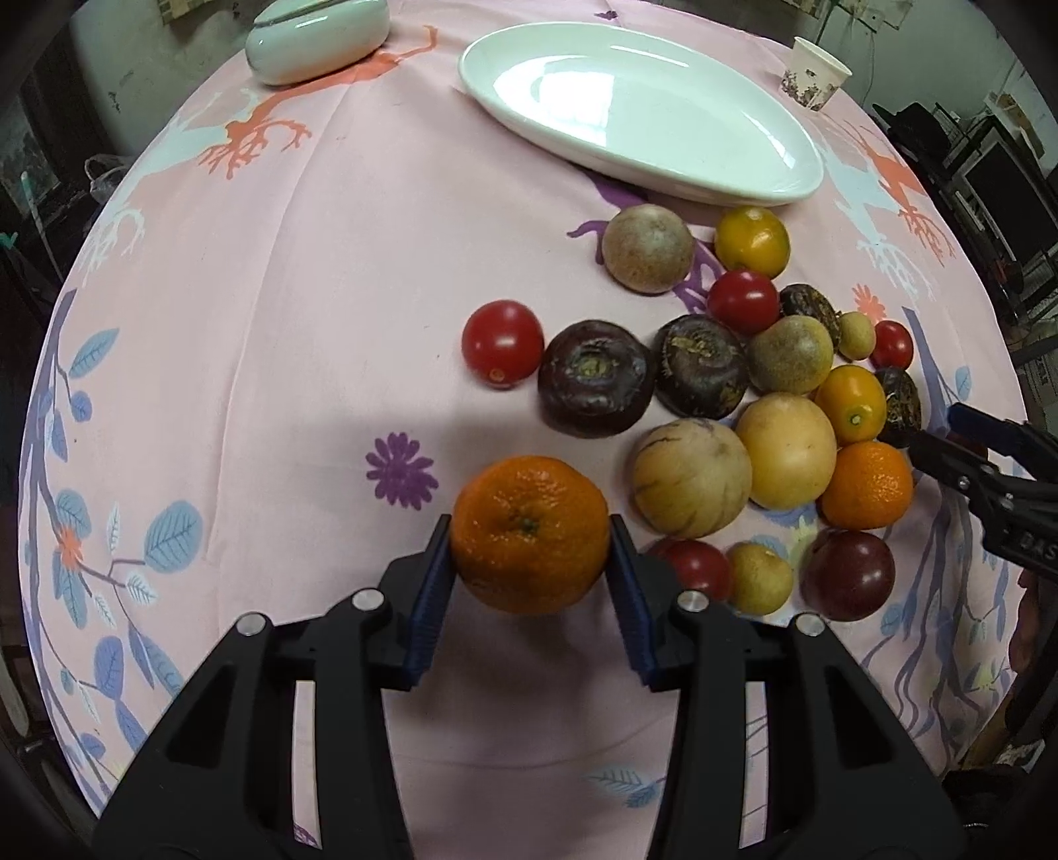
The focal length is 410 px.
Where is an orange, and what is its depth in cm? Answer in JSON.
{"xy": [530, 524], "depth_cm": 9.5}
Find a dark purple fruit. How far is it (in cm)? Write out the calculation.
Pixel: (596, 374)
Edges: (581, 435), (611, 323)
Size in pixels = √((611 - 581)² + (435 - 323)²) = 116 px
Real size ≈ 4.1 cm
Depth = focal length × real size / size in pixels = 410 × 4.1 / 116 = 14.5 cm
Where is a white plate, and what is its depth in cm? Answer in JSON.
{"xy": [641, 108], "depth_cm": 21.5}
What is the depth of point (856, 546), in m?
0.115
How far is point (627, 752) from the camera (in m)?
0.109
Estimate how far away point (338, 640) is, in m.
0.061
